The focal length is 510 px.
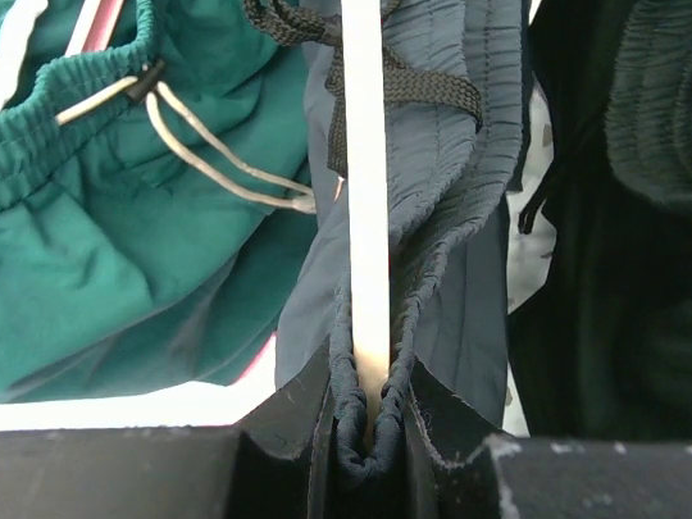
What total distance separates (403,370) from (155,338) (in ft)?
0.91

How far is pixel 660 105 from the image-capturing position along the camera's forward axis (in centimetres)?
22.7

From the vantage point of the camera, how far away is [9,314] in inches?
8.75

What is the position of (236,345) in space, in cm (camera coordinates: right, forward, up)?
(-9.8, 45.5, -7.7)

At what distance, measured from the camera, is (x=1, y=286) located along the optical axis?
22.1cm

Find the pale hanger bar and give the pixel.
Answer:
(365, 199)

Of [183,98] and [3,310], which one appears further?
[183,98]

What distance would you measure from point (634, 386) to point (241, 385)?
0.42m

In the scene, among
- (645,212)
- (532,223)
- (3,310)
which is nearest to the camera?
(3,310)

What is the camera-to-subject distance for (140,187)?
11.98 inches

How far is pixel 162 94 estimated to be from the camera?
246mm

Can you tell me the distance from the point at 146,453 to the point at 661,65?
26.2 centimetres

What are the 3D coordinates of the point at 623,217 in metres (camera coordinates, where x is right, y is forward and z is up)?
(0.175, 0.308, 0.027)

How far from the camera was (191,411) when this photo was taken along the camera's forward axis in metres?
0.56

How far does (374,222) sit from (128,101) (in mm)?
194

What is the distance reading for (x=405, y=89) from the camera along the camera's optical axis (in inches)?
5.93

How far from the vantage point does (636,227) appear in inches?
11.64

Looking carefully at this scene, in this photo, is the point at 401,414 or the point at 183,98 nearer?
the point at 401,414
